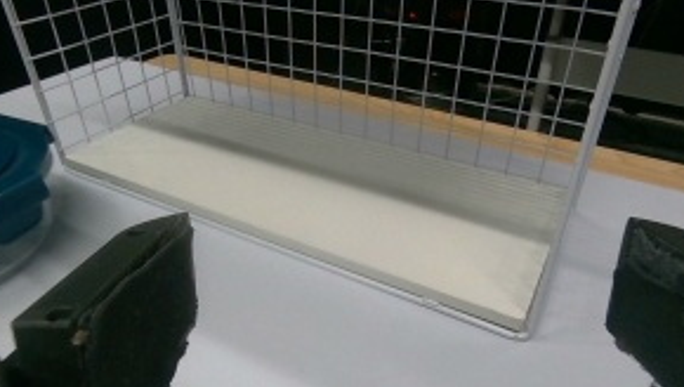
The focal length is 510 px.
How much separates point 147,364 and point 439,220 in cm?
30.3

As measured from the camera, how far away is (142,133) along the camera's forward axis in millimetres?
475

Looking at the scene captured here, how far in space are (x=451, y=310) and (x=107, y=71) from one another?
1.798ft

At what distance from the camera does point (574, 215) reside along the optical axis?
39.1cm

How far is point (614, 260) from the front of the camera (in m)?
0.346

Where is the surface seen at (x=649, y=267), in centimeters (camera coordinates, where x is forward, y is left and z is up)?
(8.3, -5.1, -1.2)

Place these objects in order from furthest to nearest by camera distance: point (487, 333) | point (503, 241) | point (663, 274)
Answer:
1. point (503, 241)
2. point (487, 333)
3. point (663, 274)

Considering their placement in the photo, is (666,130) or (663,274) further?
(666,130)

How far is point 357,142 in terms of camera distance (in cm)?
46.1

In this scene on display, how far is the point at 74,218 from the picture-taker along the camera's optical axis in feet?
1.267

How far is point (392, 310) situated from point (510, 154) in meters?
0.187

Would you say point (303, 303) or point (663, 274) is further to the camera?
point (303, 303)

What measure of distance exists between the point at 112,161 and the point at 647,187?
1.479ft

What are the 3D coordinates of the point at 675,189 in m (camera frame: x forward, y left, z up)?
(0.451, -0.298, 0.003)

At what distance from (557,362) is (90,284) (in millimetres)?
268

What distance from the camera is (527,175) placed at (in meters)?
0.426

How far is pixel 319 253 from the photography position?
33.9 centimetres

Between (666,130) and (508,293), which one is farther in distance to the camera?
(666,130)

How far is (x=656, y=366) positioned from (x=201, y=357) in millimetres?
242

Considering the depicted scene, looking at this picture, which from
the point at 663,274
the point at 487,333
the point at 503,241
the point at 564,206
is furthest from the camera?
the point at 503,241

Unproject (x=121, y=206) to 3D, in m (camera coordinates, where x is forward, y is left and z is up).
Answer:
(0.399, 0.171, -0.010)

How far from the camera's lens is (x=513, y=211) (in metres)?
0.371

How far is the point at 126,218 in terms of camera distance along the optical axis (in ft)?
1.268
